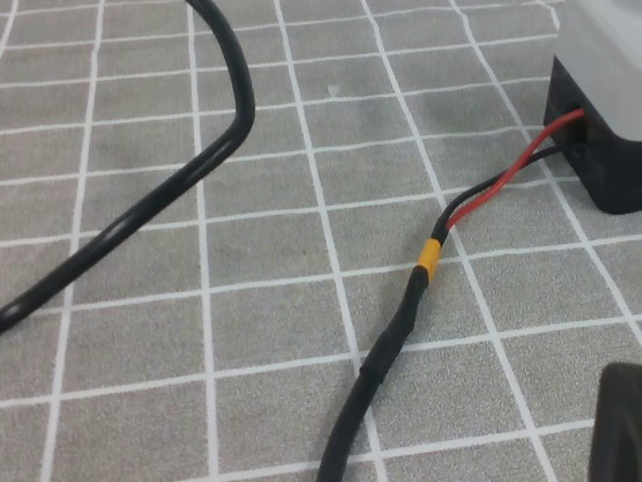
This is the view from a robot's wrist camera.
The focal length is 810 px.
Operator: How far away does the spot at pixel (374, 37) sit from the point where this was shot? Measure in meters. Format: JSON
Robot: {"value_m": 0.433}
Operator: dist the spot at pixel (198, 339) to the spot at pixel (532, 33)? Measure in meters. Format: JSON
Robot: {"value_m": 0.257}
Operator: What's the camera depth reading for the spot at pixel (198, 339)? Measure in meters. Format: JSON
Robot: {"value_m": 0.283}
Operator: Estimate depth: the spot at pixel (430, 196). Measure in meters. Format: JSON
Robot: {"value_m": 0.334}
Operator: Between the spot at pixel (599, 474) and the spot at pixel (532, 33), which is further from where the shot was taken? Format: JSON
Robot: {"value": "spot at pixel (532, 33)"}
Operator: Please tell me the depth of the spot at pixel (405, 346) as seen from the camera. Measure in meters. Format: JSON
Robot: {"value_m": 0.277}
